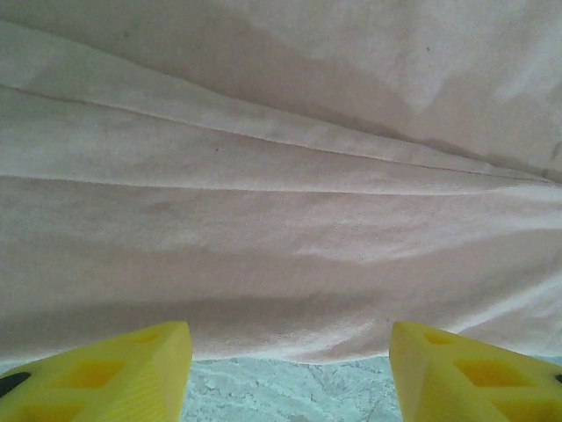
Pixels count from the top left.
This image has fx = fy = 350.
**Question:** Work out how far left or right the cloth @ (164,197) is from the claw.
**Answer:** 4.7 cm left.

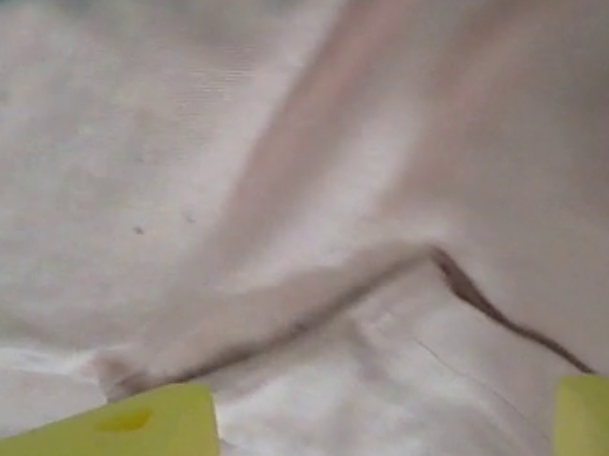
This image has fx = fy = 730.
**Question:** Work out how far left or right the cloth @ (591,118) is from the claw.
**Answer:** 4.7 cm right.

